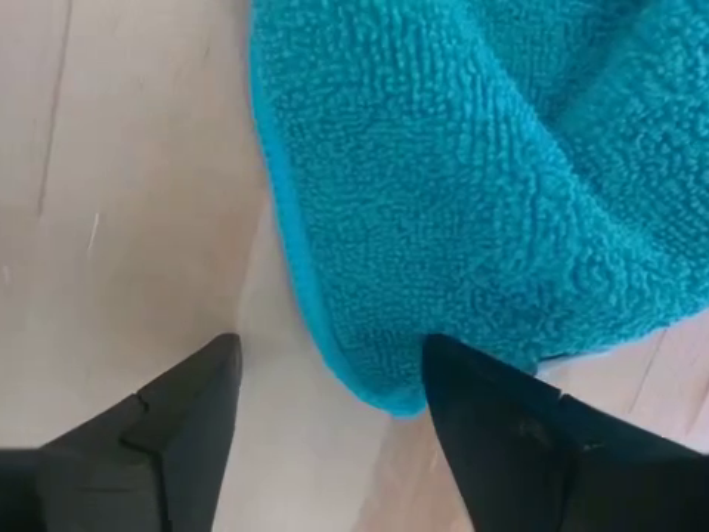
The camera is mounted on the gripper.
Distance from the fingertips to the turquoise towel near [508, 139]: 5.8cm.
